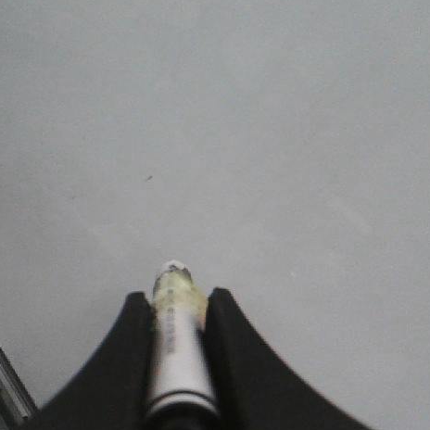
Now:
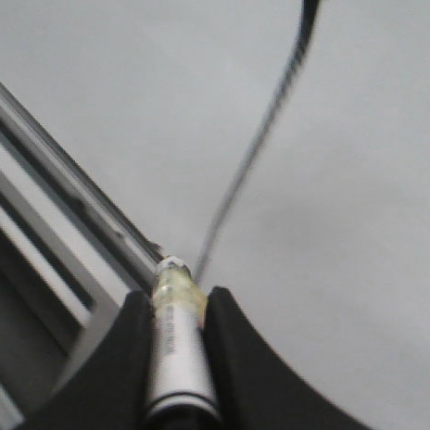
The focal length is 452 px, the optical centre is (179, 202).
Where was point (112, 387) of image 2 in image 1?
on the gripper
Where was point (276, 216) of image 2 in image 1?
hidden
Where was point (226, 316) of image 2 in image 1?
on the gripper
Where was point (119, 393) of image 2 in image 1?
on the gripper
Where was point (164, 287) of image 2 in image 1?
moved
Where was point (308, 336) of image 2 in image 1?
out of view
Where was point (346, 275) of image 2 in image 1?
out of view
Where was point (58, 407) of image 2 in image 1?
on the gripper
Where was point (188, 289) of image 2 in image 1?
moved
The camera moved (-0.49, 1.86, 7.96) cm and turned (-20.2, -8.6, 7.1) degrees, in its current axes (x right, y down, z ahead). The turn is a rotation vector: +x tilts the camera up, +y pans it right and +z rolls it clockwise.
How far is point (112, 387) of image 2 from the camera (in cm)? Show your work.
Match in image 1: it moves with the camera, so can't triangulate
Depth by eye ≈ 7.2 cm
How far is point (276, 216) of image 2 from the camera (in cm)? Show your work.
Match in image 1: hidden, so can't triangulate
Depth by eye ≈ 18.7 cm
